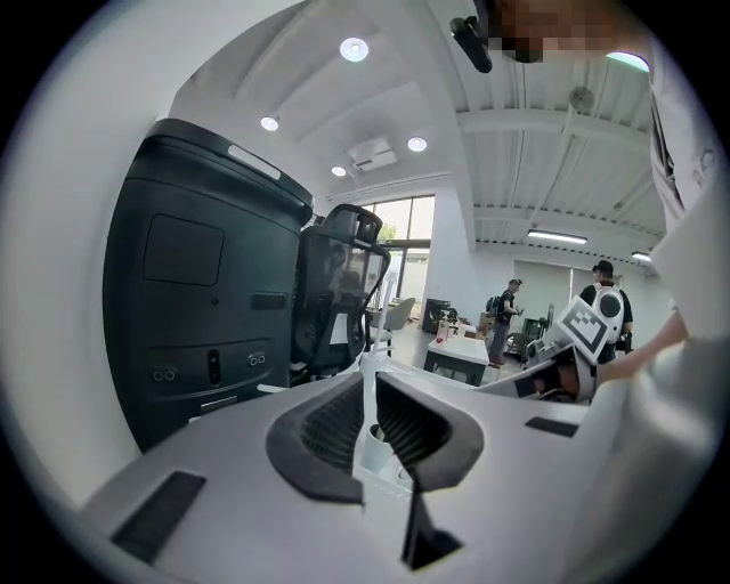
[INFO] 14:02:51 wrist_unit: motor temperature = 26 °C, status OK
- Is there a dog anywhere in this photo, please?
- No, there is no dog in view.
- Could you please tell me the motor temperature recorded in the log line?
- The recorded motor temperature is 26 °C.
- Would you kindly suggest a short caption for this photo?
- Gripper's fisheye view of a bright workspace
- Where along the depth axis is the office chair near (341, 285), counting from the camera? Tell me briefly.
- About 0.84 m.
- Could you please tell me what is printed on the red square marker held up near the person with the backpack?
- The marker is black and white, not red.
